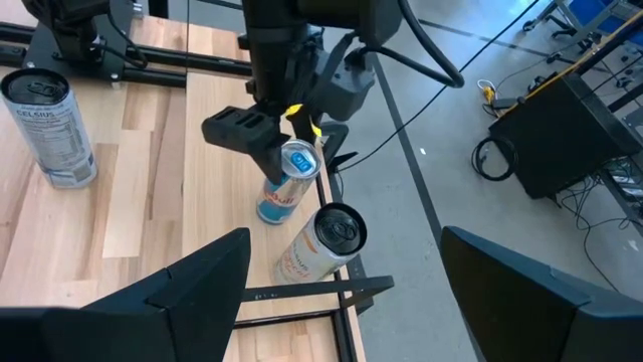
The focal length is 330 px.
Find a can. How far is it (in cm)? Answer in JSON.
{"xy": [38, 97], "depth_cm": 32.2}
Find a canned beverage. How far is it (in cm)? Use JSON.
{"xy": [279, 196], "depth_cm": 40.1}
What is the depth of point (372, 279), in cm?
31.9
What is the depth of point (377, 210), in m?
1.670
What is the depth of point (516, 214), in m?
2.036
